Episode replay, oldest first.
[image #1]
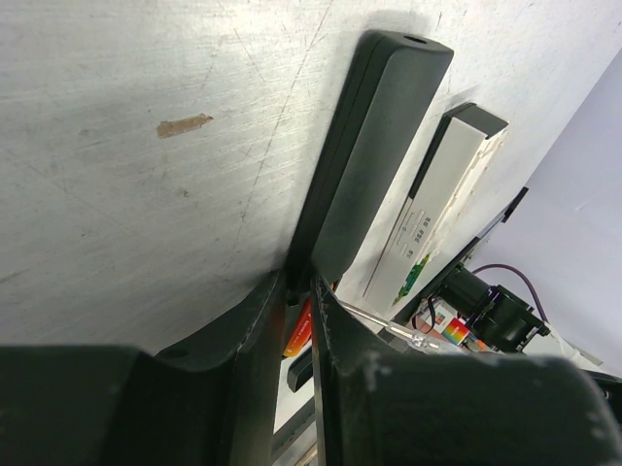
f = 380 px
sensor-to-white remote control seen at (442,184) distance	19.4 centimetres
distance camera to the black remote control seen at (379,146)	12.3 centimetres
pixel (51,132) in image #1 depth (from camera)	5.8 centimetres
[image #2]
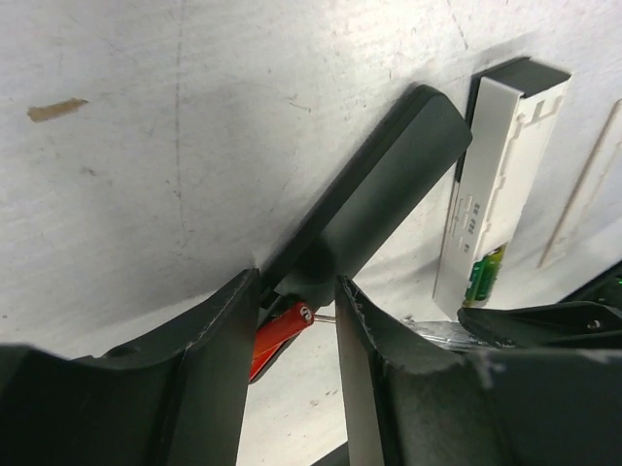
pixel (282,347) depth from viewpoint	17.9 centimetres
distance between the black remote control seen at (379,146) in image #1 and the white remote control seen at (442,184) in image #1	8.4 centimetres
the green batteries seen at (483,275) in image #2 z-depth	21.2 centimetres
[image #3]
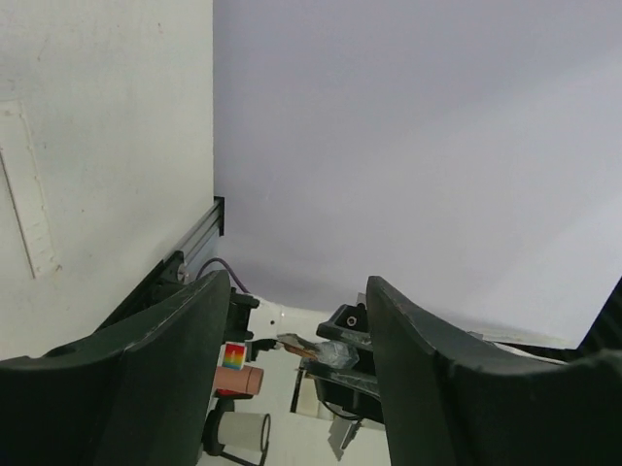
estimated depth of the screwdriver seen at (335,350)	18.3 centimetres
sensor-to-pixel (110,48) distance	38.7 centimetres
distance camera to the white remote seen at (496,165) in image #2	15.4 centimetres
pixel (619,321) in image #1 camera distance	74.6 centimetres
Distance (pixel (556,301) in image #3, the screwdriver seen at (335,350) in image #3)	84.1 centimetres
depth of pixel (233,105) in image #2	10.8 centimetres
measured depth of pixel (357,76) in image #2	12.2 centimetres
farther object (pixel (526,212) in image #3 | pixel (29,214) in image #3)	pixel (526,212) in image #3
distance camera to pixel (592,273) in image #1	74.4 centimetres
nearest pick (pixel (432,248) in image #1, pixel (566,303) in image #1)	pixel (432,248) in image #1
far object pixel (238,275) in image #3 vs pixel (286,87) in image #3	pixel (238,275) in image #3
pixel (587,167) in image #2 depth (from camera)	24.9 centimetres
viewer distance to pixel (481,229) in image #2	18.0 centimetres
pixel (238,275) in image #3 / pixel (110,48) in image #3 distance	59.4 centimetres
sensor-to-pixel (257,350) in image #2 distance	15.7 centimetres
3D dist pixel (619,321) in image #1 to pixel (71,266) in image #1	95.4 centimetres
